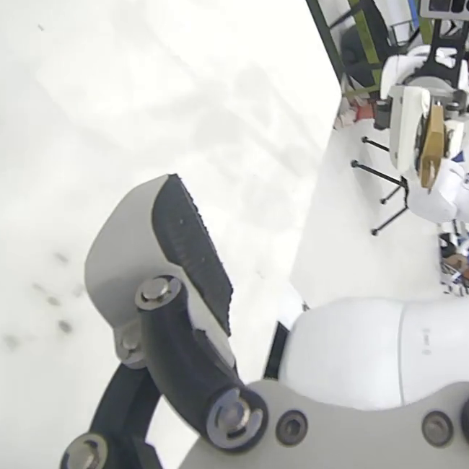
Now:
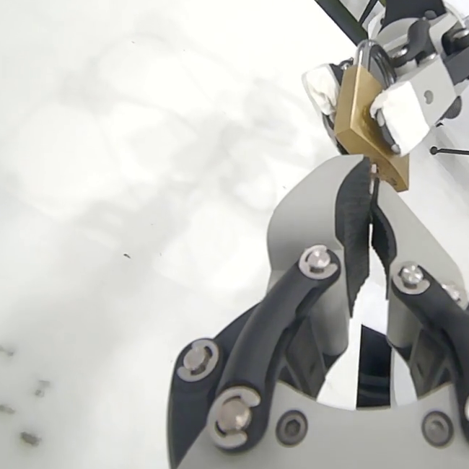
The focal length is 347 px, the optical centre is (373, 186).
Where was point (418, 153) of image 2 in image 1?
[341, 160]
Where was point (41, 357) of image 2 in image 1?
[83, 268]
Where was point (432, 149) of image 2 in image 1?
[353, 162]
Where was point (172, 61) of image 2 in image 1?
[204, 50]
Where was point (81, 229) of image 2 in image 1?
[123, 175]
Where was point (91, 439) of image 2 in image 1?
[104, 337]
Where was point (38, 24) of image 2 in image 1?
out of view
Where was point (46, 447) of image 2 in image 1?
[75, 336]
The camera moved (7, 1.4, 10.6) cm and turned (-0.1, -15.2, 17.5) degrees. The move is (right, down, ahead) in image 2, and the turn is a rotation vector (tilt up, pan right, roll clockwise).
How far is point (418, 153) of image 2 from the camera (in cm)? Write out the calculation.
Same point in image 1: (341, 160)
Lens distortion: small
Without the rotation = (341, 160) rotated by (0.1, 15.2, -17.5) degrees = (426, 156)
Parallax in x = 426 - 418 = 8 px, too small to triangulate
Depth ~ 240.2 cm
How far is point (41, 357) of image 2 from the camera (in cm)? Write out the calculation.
Same point in image 1: (83, 268)
Lens distortion: too large to triangulate
Depth ~ 17.6 cm
